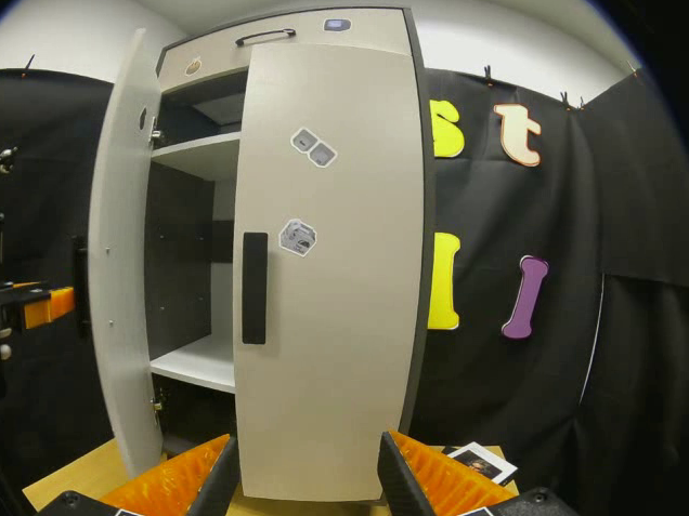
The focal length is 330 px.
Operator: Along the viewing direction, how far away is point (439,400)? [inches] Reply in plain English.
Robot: From where the picture was taken, point (439,400) is about 36.8 in away.
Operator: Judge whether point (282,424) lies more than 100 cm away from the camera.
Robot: Nope.
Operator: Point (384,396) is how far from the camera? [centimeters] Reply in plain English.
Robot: In camera coordinates, point (384,396) has a depth of 42.5 cm.
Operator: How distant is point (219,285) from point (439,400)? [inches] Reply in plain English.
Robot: Straight-line distance, point (439,400) to point (219,285): 31.1 in.
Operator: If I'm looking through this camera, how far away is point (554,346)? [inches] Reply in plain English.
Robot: Point (554,346) sits 34.4 in from the camera.
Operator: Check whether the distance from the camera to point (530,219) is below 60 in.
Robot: Yep.
